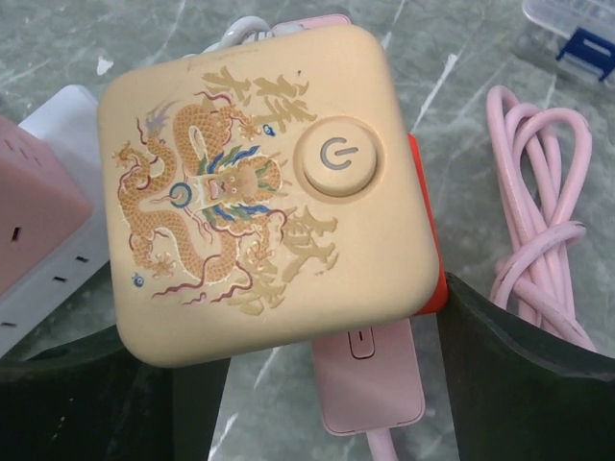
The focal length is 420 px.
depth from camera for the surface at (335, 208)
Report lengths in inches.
2.9 inches.
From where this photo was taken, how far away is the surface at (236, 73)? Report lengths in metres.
0.079 metres.
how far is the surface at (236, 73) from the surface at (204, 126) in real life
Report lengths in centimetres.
1.2 centimetres.
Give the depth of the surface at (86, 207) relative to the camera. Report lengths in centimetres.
18.9 centimetres.
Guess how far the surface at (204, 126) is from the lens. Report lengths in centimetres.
7.8 centimetres.
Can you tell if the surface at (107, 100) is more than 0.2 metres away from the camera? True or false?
False.
